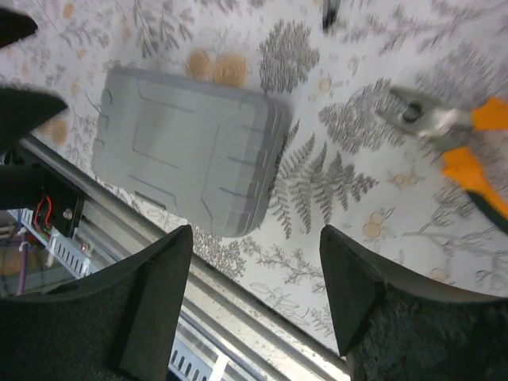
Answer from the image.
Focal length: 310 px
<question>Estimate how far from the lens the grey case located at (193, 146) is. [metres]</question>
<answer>Around 0.259m.</answer>
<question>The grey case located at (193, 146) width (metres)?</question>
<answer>0.114m</answer>
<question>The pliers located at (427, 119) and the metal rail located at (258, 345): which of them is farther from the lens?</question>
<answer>The metal rail is deeper.</answer>
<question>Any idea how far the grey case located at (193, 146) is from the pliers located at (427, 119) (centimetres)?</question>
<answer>Somewhere around 17.5cm.</answer>
